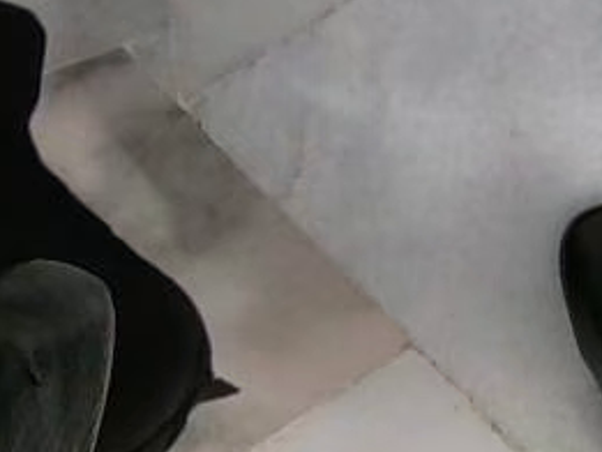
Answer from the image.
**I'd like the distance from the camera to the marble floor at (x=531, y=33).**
614 millimeters

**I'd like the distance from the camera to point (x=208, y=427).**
676 millimeters

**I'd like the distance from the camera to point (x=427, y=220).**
633 millimeters

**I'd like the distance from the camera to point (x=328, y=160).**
647 millimeters

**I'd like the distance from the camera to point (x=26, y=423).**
72 millimeters

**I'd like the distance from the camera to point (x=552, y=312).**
615 millimeters

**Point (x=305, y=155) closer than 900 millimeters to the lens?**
yes

